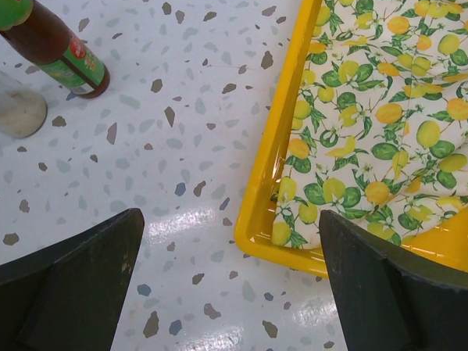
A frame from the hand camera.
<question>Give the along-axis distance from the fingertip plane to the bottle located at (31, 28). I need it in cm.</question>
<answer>19.1 cm</answer>
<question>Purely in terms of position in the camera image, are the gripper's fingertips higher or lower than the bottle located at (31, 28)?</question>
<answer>lower</answer>
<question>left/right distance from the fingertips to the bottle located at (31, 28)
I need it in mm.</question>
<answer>183 mm to the left</answer>
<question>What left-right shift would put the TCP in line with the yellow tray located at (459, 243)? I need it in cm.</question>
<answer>22.6 cm to the right</answer>
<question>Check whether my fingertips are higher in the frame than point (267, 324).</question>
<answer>yes</answer>
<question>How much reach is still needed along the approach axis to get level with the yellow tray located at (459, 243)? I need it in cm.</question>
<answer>6.4 cm</answer>
